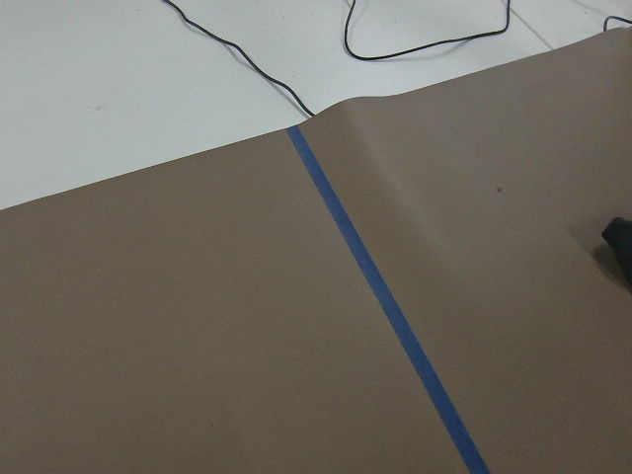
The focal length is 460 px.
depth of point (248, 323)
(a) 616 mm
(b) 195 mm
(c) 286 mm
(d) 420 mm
c
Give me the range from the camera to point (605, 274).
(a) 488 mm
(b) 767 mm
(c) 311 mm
c
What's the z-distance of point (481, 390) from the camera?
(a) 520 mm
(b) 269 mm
b
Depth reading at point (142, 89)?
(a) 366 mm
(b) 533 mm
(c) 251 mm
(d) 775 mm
b
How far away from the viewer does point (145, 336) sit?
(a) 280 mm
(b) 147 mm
a
